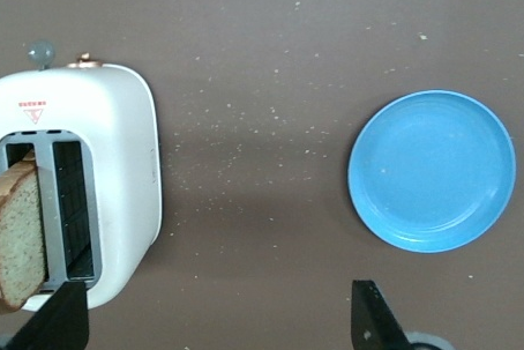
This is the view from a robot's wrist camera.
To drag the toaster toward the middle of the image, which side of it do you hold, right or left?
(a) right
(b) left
(a) right
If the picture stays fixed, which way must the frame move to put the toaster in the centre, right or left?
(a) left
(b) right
(a) left
